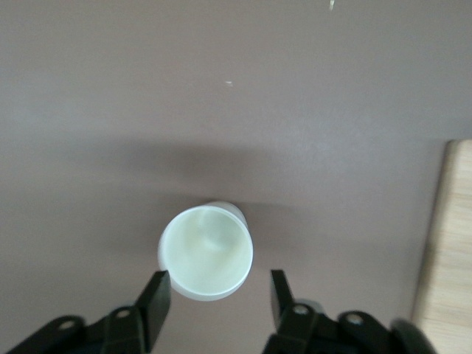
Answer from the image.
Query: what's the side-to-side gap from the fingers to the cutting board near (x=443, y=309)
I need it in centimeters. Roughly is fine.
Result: 21 centimeters right
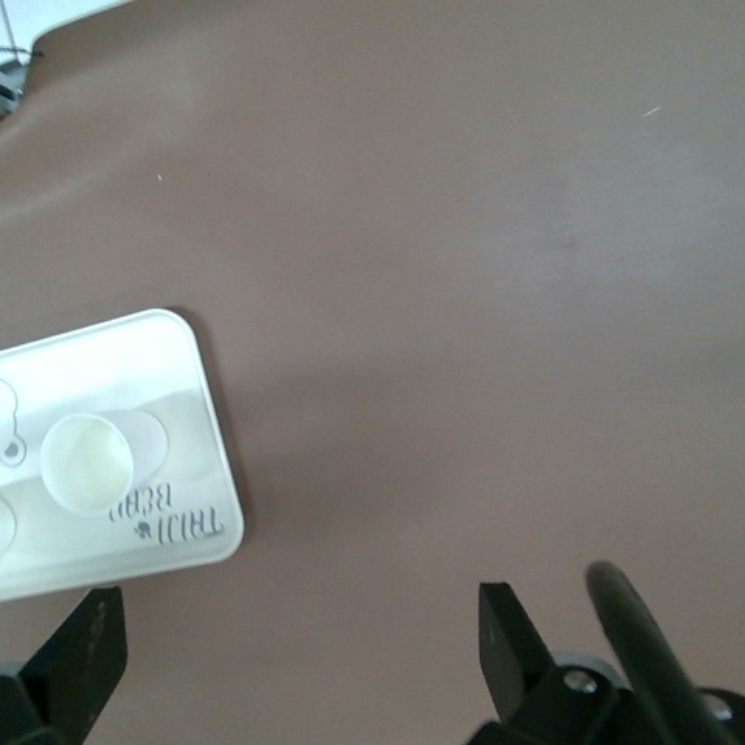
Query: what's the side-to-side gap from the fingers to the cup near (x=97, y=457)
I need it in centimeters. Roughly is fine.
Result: 18 centimeters left
